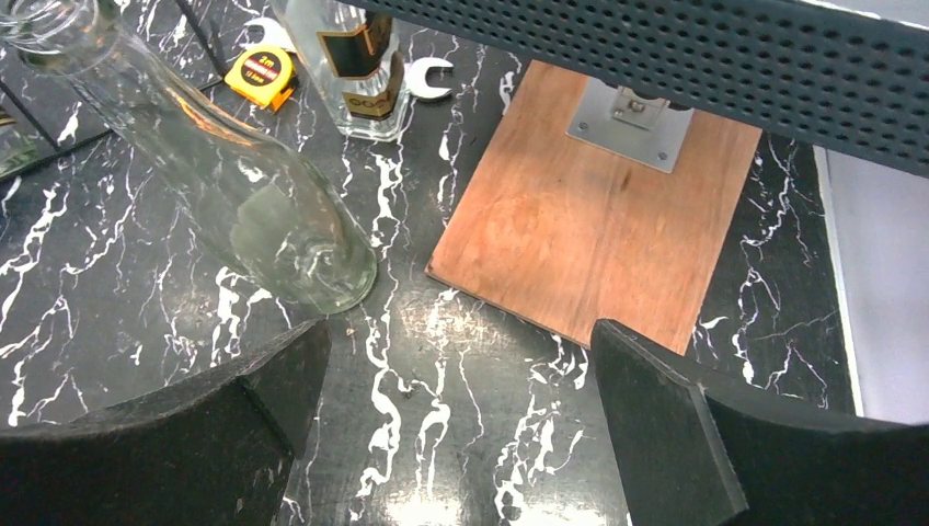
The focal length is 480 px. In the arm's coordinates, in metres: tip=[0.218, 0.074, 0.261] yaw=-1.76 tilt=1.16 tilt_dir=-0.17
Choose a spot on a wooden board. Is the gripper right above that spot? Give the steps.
Wooden board: at (582, 241)
Where the gripper would land: (473, 377)
Error right in the image ≈ 0.095 m
Error up in the image ≈ 0.111 m
Image right, in the arm's axes = (cos(yaw), sin(yaw)) = (cos(-1.76), sin(-1.76)) = (-0.188, -0.982)
Image up, in the arm's axes = (-sin(yaw), cos(yaw)) = (0.982, -0.188)
Move = error right * image right + error up * image up = 0.095 * (-0.188, -0.982) + 0.111 * (0.982, -0.188) = (0.091, -0.114) m
Target = tip + move = (0.218, 0.074) + (0.091, -0.114) = (0.309, -0.040) m
Distance to move = sqrt(0.091^2 + (-0.114)^2) = 0.146 m
Lined up (within 0.02 m)? 0.146 >= 0.02, so no
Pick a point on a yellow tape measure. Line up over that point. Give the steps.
Yellow tape measure: at (260, 77)
Where the gripper would land: (473, 377)
Error right in the image ≈ -0.198 m
Error up in the image ≈ 0.278 m
Image right, in the arm's axes = (cos(yaw), sin(yaw)) = (cos(-1.76), sin(-1.76)) = (-0.188, -0.982)
Image up, in the arm's axes = (-sin(yaw), cos(yaw)) = (0.982, -0.188)
Move = error right * image right + error up * image up = -0.198 * (-0.188, -0.982) + 0.278 * (0.982, -0.188) = (0.310, 0.142) m
Target = tip + move = (0.218, 0.074) + (0.310, 0.142) = (0.528, 0.216) m
Distance to move = sqrt(0.310^2 + 0.142^2) = 0.341 m
Lined up to begin with (within 0.02 m)? 0.341 >= 0.02, so no
